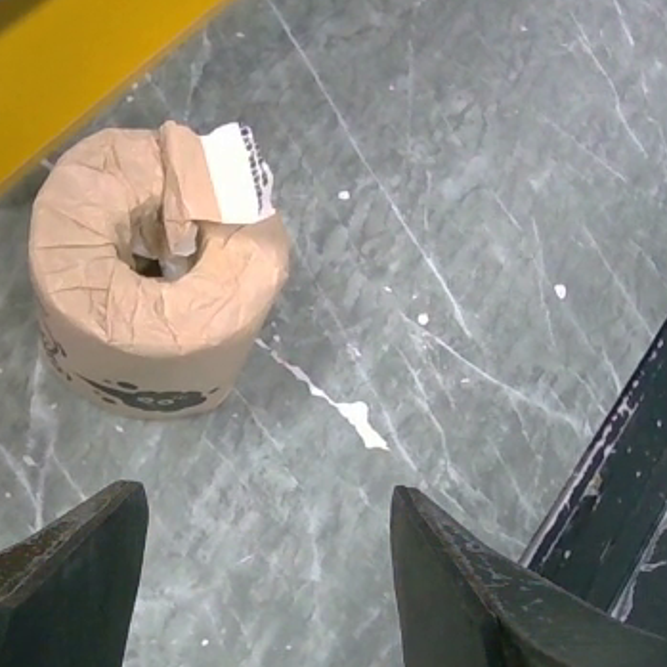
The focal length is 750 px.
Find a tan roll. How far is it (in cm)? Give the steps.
Pixel: (142, 344)
Edge pixels: (34, 212), (261, 326)
Apparent size = √((261 − 34)² + (326 − 212)²) = 254 px
Real size ≈ 10.4 cm
Depth = focal length × real size ÷ apparent size = 750 × 10.4 ÷ 254 = 30.7 cm
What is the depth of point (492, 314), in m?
0.48
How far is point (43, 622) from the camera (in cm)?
9.5
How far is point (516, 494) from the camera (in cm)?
45.4
